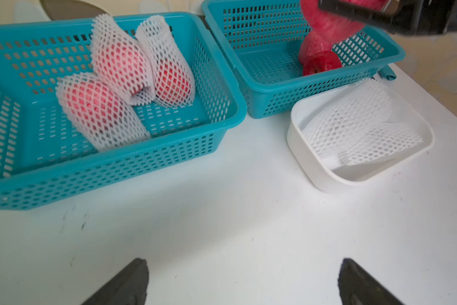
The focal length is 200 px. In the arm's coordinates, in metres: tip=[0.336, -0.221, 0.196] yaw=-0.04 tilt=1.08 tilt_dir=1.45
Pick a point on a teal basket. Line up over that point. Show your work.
Teal basket: at (32, 162)
Spot straight below the gripper: (222, 288)
Gap right in the image ≈ -0.293 m
Gap up in the image ≈ 0.145 m
Image right, in the arm's axes = (cos(yaw), sin(yaw)) = (cos(-0.04), sin(-0.04)) = (0.999, -0.040)
Image up, in the arm's axes = (-sin(yaw), cos(yaw)) = (0.040, 0.999)
Move = gap right · image right + gap up · image up = -0.293 · (0.999, -0.040) + 0.145 · (0.040, 0.999) = (-0.287, 0.157) m
Goal = tip + move = (0.336, -0.221) + (-0.287, 0.157) = (0.049, -0.064) m
Length of the move = √((-0.287)² + 0.157²) = 0.327 m
Lined up already (within 0.02 m)? 0.327 ≥ 0.02, so no
